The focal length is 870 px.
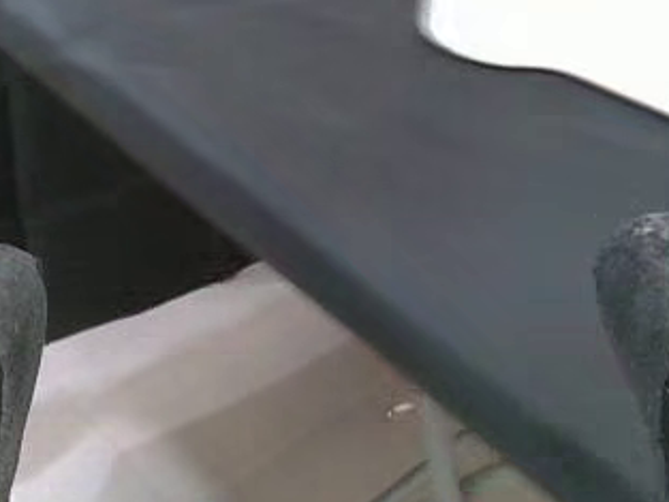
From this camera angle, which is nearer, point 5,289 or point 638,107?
point 5,289

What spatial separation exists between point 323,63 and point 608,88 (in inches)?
3.91

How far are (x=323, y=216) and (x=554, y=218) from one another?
6.5 cm

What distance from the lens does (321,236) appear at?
23.8 cm

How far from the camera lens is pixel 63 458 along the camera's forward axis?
1011 mm

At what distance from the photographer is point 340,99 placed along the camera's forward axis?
0.29 metres

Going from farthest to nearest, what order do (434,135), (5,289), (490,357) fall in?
(434,135) > (490,357) > (5,289)

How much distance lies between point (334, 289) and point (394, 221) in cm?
2.7

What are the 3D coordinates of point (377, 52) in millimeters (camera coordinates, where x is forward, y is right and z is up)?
(324, 15, 74)

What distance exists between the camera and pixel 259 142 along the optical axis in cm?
26.8

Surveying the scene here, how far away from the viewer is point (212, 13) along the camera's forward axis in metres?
0.34

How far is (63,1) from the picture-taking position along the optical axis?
33.6 centimetres

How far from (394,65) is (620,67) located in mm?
76

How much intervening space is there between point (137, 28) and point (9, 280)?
0.25 m

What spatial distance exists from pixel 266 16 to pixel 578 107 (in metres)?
0.12

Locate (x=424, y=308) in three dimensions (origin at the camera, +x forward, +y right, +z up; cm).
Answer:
(21.7, 2.1, -1.4)

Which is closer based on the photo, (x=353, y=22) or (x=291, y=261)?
(x=291, y=261)

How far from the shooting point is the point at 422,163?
0.27m

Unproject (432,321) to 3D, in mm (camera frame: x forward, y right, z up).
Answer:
(214, 23, -16)

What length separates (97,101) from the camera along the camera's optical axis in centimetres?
29.6

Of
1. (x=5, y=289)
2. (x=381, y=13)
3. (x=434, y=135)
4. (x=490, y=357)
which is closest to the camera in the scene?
(x=5, y=289)

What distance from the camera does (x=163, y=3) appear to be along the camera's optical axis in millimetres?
342
